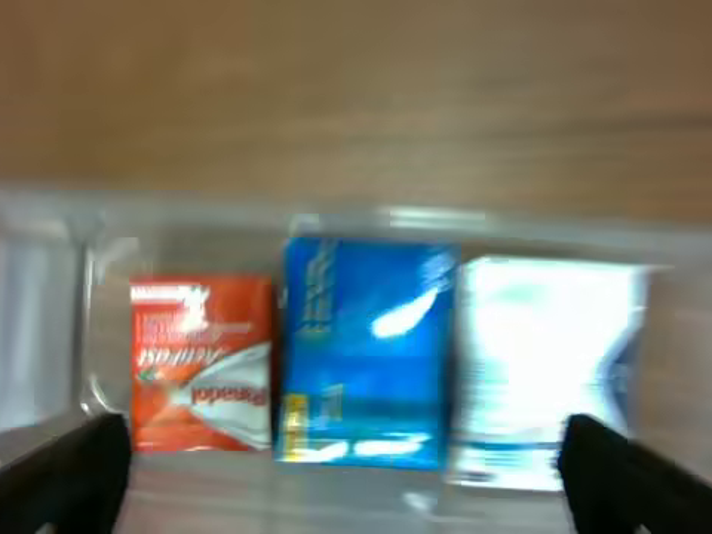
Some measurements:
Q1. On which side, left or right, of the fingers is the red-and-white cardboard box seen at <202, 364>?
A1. left

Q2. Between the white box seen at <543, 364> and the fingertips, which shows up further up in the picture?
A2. the white box seen at <543, 364>

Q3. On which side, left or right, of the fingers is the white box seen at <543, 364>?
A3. right

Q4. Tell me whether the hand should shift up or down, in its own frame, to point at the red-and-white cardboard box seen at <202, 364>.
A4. down

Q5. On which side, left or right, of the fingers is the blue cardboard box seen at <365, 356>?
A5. right

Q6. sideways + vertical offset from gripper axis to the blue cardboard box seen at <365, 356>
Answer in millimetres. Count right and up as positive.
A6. [12, -65]

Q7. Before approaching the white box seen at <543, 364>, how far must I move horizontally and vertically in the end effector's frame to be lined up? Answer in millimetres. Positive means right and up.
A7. [94, -62]

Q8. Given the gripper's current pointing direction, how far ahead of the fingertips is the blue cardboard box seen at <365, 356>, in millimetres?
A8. 121

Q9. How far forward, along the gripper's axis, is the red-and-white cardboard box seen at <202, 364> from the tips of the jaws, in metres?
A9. 0.119

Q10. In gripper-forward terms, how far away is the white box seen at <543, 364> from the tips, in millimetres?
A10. 111

